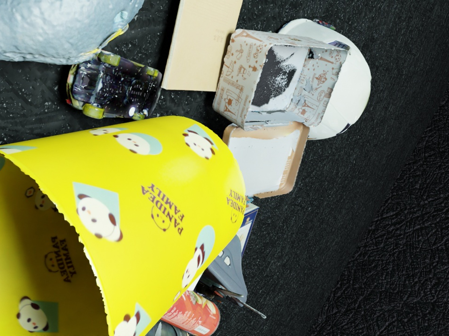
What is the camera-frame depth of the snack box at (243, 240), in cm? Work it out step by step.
Opposite edges: (250, 203), (191, 290)
Physical size across the line of sight ~ 21.8 cm
Apparent size = sqrt((250 - 191)**2 + (290 - 203)**2) = 105 px
Focal length ~ 430 px
Distance from the camera = focal length * physical size / apparent size = 430 * 21.8 / 105 = 89.3 cm
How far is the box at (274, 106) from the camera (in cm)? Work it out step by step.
Opposite edges: (296, 35), (247, 195)
Physical size across the line of sight ~ 26.2 cm
Apparent size = sqrt((296 - 247)**2 + (195 - 35)**2) = 167 px
Distance from the camera = focal length * physical size / apparent size = 430 * 26.2 / 167 = 67.5 cm
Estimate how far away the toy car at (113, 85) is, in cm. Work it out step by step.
Opposite edges: (66, 85), (160, 85)
Physical size across the line of sight ~ 10.9 cm
Apparent size = 160 - 66 = 94 px
Distance from the camera = focal length * physical size / apparent size = 430 * 10.9 / 94 = 49.9 cm
